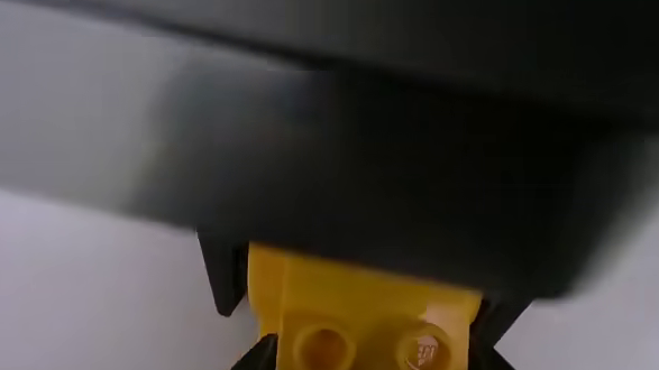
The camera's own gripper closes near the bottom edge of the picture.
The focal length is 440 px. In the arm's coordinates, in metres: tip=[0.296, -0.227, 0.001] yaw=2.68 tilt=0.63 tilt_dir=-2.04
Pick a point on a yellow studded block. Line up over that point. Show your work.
Yellow studded block: at (374, 320)
Spot straight below the gripper: (368, 359)
Offset right in the picture ≈ 0.002 m
Offset up in the picture ≈ 0.010 m
Picture right, in the arm's axes = (cos(yaw), sin(yaw)) = (cos(2.68), sin(2.68)) = (-0.895, 0.445)
Picture up, in the arm's axes = (-sin(yaw), cos(yaw)) = (-0.445, -0.895)
Move = offset right × picture right + offset up × picture up = 0.002 × (-0.895, 0.445) + 0.010 × (-0.445, -0.895) = (-0.006, -0.008) m
New position = tip + move = (0.296, -0.227) + (-0.006, -0.008) = (0.290, -0.235) m
Length of the move = √((-0.006)² + (-0.008)²) = 0.010 m
Lined up before the move (within 0.02 m)? 0.010 < 0.02, so yes
